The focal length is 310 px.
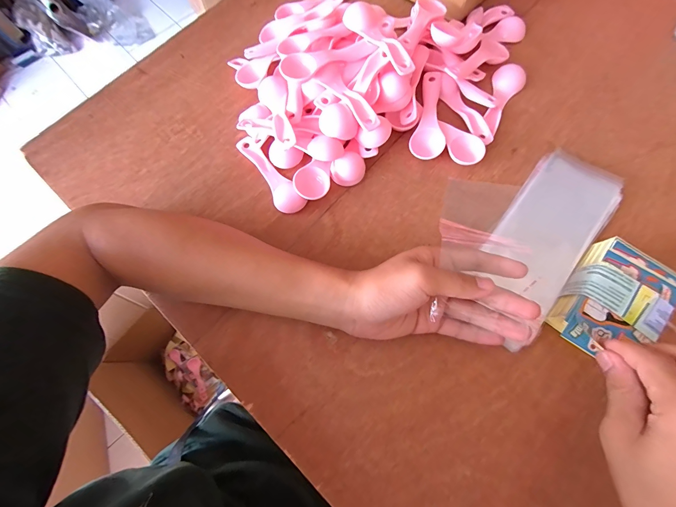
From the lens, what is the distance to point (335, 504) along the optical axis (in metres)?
0.250

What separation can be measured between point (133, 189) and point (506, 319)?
0.395m

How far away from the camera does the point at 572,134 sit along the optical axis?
347 mm

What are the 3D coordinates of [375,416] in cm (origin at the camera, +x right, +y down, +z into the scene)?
(3.2, 13.9, 26.7)

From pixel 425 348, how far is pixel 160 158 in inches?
13.93

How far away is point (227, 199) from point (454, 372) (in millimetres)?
283

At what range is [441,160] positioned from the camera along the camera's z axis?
0.338 metres

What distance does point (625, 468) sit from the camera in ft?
0.612

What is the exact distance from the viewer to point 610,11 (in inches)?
16.02

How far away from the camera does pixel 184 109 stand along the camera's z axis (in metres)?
0.382

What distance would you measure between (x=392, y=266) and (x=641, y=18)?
487mm

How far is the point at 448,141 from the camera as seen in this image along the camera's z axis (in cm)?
32.9

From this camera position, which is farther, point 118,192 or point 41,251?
point 118,192

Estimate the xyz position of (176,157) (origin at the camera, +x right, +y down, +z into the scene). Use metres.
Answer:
(-0.186, -0.110, 0.360)

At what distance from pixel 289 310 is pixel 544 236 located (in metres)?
0.250

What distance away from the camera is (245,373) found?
282mm

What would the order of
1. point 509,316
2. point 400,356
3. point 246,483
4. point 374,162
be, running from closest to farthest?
1. point 509,316
2. point 400,356
3. point 374,162
4. point 246,483

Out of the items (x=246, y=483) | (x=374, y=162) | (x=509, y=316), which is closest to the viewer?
(x=509, y=316)

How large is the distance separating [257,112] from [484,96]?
0.832 ft

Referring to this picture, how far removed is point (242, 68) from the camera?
35.9cm

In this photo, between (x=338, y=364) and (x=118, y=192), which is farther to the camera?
(x=118, y=192)

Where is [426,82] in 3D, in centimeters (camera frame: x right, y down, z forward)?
(10.1, -19.6, 35.8)

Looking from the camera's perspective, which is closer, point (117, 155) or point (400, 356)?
point (400, 356)
